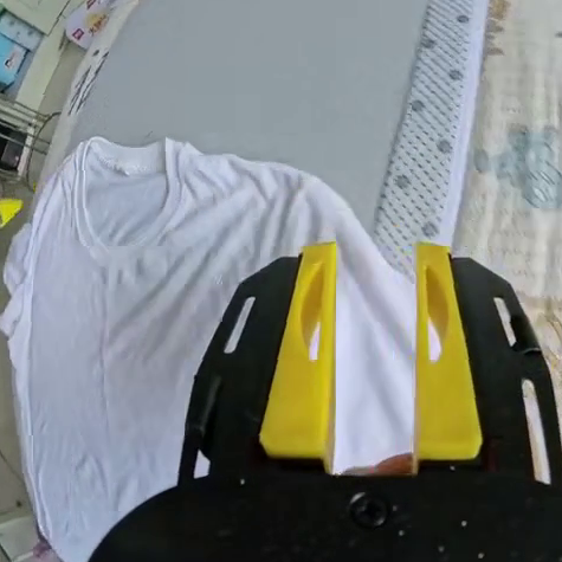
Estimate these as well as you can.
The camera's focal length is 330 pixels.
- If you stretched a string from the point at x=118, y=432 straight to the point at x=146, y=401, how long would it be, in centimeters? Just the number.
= 7.7
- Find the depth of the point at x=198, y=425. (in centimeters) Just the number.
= 7.3
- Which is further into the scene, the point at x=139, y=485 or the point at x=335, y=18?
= point at x=139, y=485
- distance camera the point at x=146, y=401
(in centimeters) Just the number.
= 34.4
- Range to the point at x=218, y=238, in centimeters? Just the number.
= 29.4
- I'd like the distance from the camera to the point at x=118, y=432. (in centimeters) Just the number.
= 36.8
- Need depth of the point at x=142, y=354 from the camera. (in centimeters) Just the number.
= 34.5
